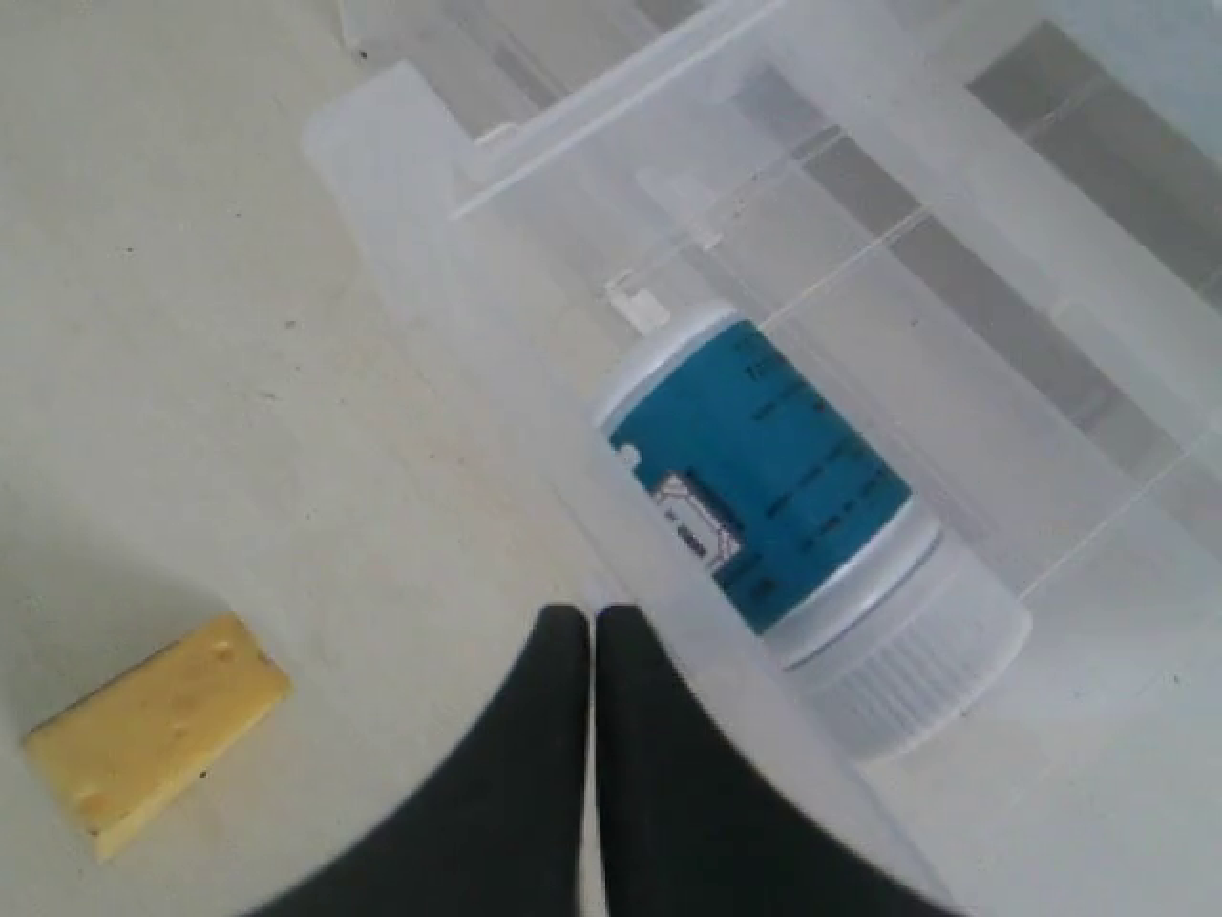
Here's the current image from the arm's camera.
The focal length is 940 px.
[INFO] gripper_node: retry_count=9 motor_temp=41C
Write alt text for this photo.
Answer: A white bottle with a blue label lies in a clear plastic container, with a yellow block on the pale surface nearby.
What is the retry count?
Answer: The retry count is 9.
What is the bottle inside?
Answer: The bottle is inside a clear plastic bin.
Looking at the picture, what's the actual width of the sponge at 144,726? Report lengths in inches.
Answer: I'd put it at 1.5 inches.
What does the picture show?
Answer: It shows a close view from above of a pale surface with a see-through plastic container holding a blue-labelled white bottle, a yellow sponge-like block to the left, and dark gripper fingers at the bottom.
